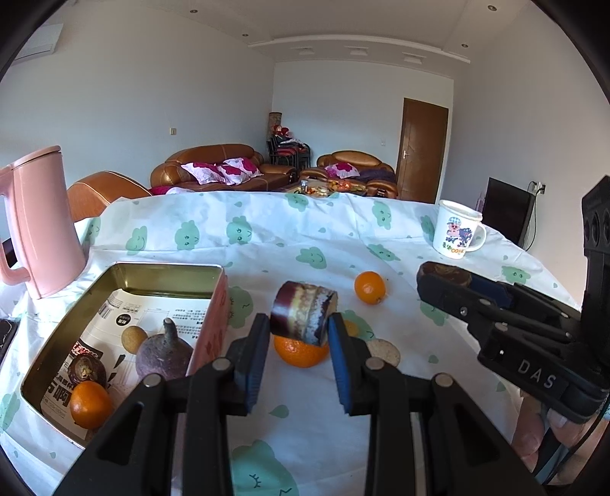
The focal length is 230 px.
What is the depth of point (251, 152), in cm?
341.9
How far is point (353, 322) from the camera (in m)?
0.231
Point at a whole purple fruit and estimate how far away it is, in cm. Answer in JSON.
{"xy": [164, 353], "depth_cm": 12.5}
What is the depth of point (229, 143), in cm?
323.8
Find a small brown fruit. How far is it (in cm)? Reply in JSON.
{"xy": [134, 334], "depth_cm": 15.7}
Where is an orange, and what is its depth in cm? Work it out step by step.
Position in the image: (369, 286)
Opposite edges: (367, 271), (372, 304)
Size in the image = sqrt((372 - 367)^2 + (304 - 271)^2) = 33 px
Physical size: about 3.8 cm
Distance = focal length * physical size / size in the image = 230 * 3.8 / 33 = 26.5 cm
